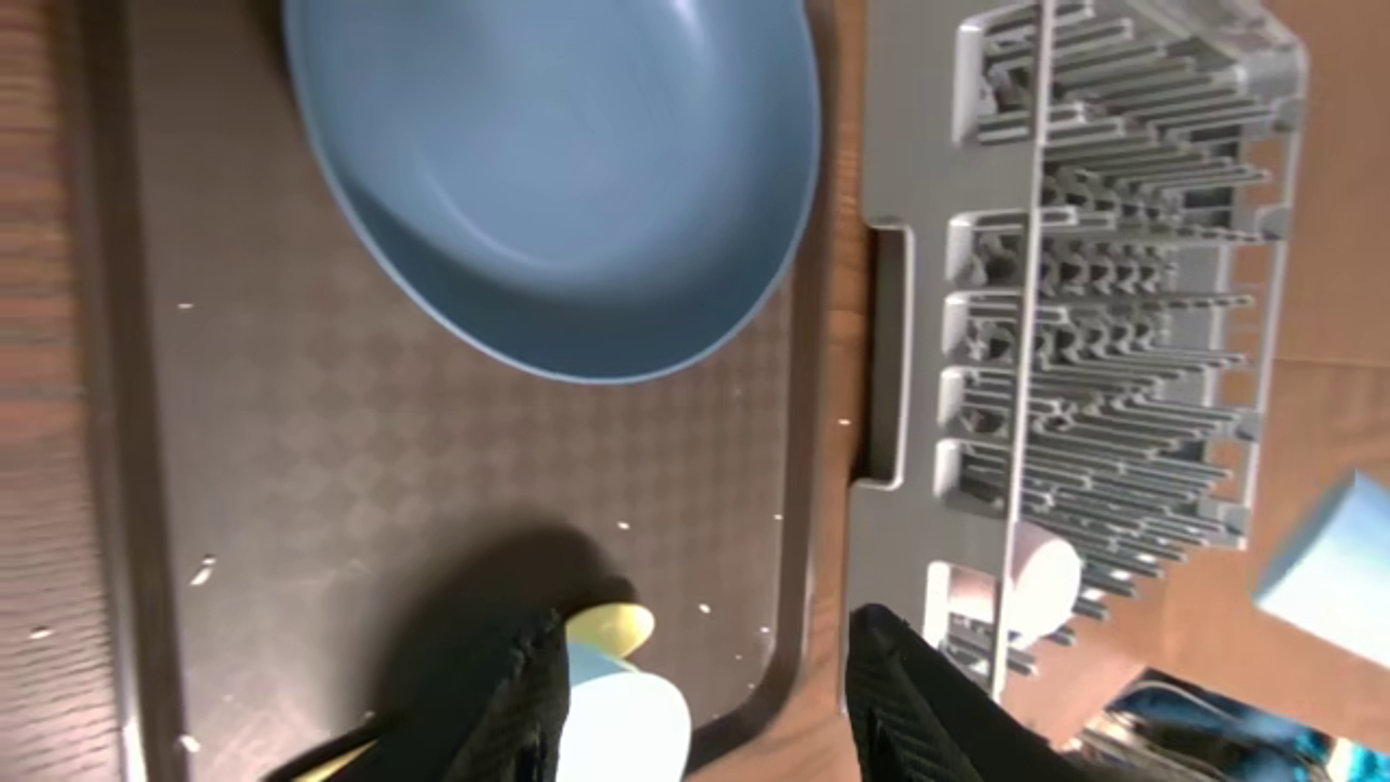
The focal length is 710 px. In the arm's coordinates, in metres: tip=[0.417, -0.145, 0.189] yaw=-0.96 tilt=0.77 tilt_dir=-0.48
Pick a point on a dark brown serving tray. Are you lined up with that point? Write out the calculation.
Dark brown serving tray: at (402, 481)
Where the gripper would land if lowered vertically: (329, 430)
Error right in the image ≈ 0.024 m
Error up in the image ≈ -0.022 m
Image right, in the arm's axes = (cos(yaw), sin(yaw)) = (cos(-0.96), sin(-0.96)) = (0.574, -0.819)
Image up, in the arm's axes = (-sin(yaw), cos(yaw)) = (0.819, 0.574)
Move = error right × image right + error up × image up = 0.024 × (0.574, -0.819) + (-0.022) × (0.819, 0.574) = (-0.004, -0.032) m
Goal = tip + move = (0.417, -0.145) + (-0.004, -0.032) = (0.413, -0.177) m
Distance to move = √((-0.004)² + (-0.032)²) = 0.032 m
Lined up (within 0.02 m)? 0.032 ≥ 0.02, so no
